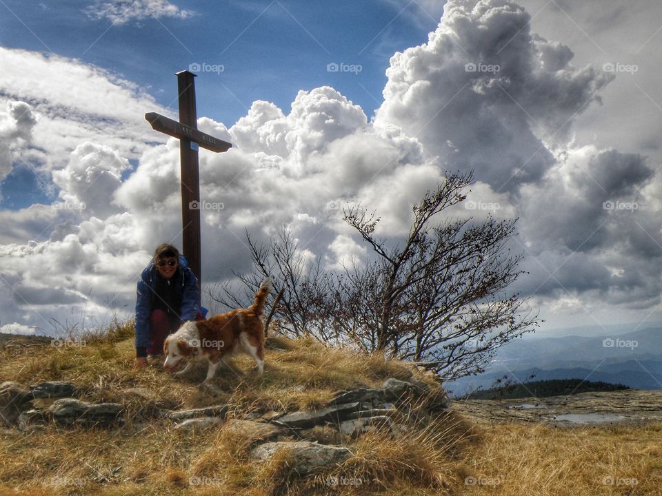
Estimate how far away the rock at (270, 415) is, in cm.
596.9
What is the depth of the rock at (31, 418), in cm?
607.8
